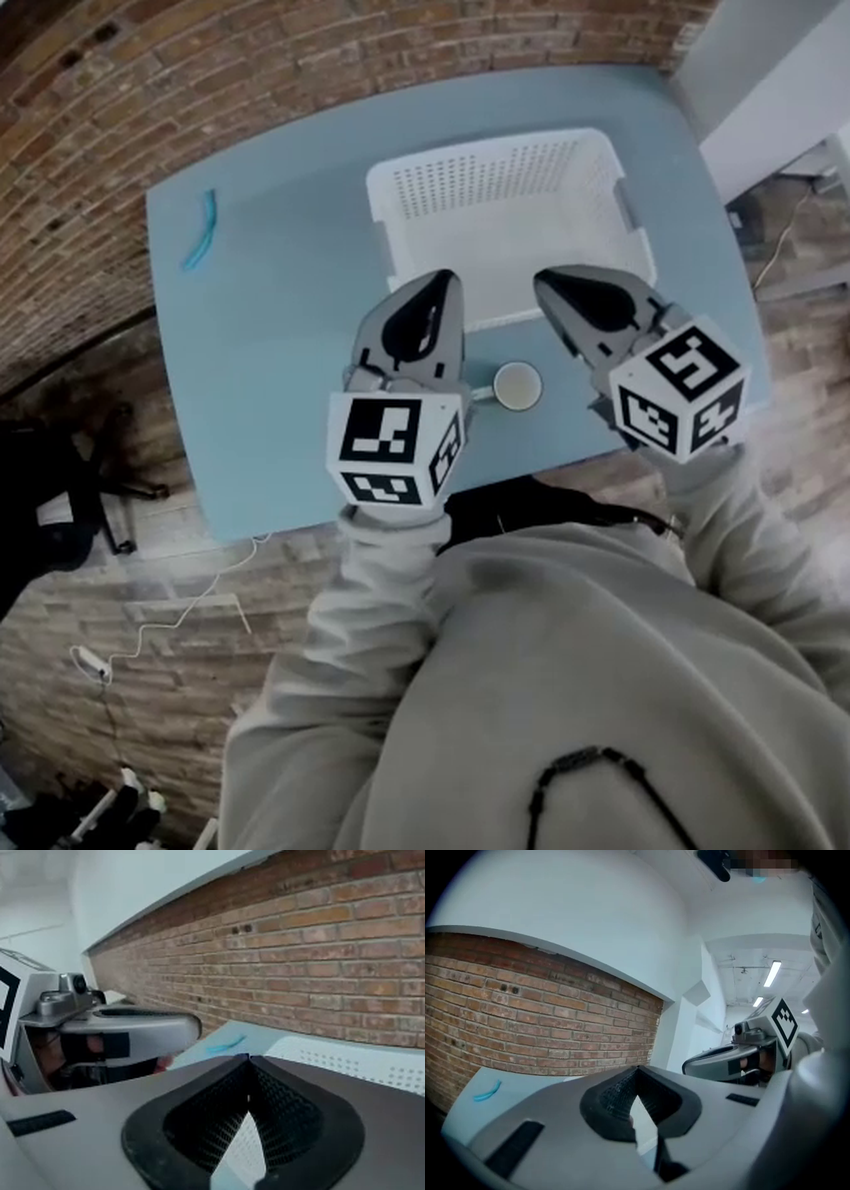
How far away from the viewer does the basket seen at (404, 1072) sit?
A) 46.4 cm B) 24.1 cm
B) 24.1 cm
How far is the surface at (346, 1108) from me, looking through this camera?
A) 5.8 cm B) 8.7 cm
A) 5.8 cm
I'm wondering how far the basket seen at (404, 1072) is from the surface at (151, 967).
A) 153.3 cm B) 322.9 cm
A) 153.3 cm
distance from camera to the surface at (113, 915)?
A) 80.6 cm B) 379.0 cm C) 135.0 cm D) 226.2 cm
C) 135.0 cm
